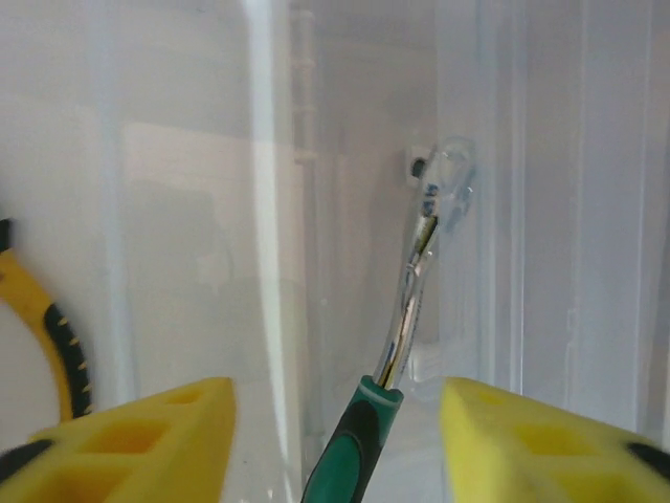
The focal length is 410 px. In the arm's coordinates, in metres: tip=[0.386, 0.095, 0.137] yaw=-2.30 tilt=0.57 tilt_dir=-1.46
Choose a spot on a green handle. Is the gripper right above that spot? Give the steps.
Green handle: at (340, 476)
Spot straight below the gripper: (244, 309)
Offset right in the image ≈ 0.014 m
Offset up in the image ≈ -0.038 m
Image right, in the arm's axes = (cos(yaw), sin(yaw)) = (cos(-2.30), sin(-2.30)) = (-0.666, -0.746)
Image up, in the arm's axes = (-sin(yaw), cos(yaw)) = (0.746, -0.666)
Move = offset right × image right + offset up × image up = 0.014 × (-0.666, -0.746) + (-0.038) × (0.746, -0.666) = (-0.038, 0.015) m
Target = tip + move = (0.386, 0.095) + (-0.038, 0.015) = (0.348, 0.110) m
Length of the move = √((-0.038)² + 0.015²) = 0.041 m
Lined up (within 0.02 m)? 0.041 ≥ 0.02, so no
